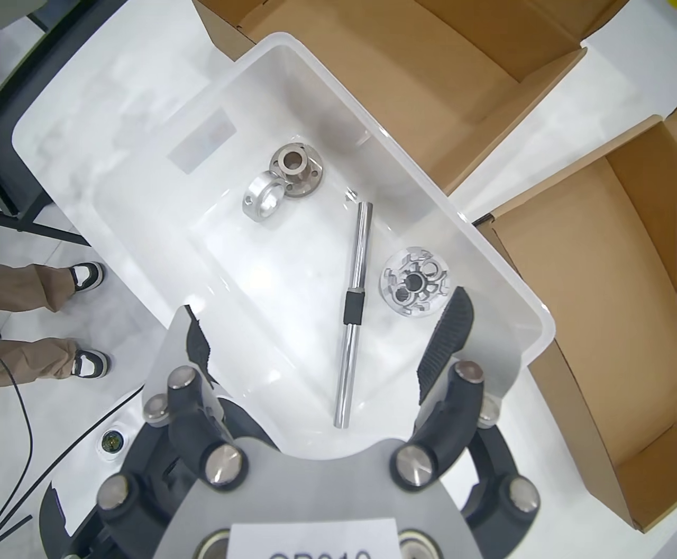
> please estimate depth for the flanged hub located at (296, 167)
248 millimetres
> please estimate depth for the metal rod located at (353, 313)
242 millimetres
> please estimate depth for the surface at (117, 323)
911 millimetres
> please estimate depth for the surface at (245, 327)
249 millimetres
